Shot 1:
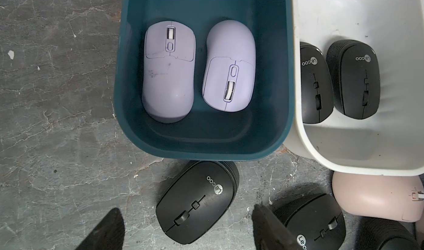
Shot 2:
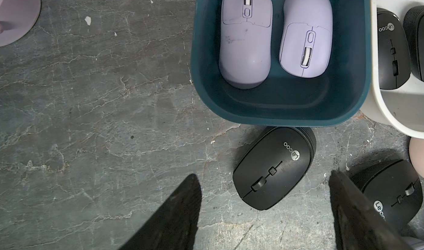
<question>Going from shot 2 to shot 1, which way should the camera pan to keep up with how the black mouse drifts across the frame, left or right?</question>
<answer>left</answer>
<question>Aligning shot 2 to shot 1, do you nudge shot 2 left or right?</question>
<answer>left</answer>
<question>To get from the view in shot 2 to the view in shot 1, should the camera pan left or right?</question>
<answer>right</answer>
